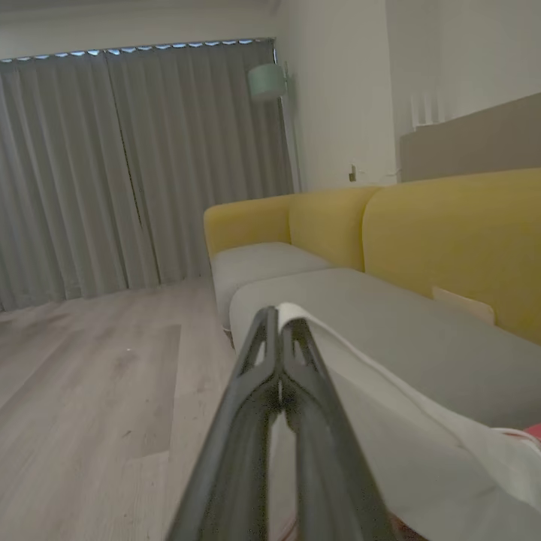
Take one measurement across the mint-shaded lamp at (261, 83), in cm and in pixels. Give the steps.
True span ~ 31.2 cm
Endpoints: (248, 86), (286, 78)
Span in the image = sqrt((286 - 248)**2 + (86 - 78)**2) = 39 px
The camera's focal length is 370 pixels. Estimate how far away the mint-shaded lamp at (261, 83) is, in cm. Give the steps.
Distance from the camera = focal length * true span / span in the image = 370 * 31.2 / 39 = 296.0 cm
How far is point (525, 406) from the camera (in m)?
0.566
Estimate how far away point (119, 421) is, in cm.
129.2
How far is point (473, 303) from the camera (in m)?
0.962
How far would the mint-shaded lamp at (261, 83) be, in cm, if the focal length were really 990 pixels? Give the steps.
Distance from the camera = focal length * true span / span in the image = 990 * 31.2 / 39 = 792.0 cm
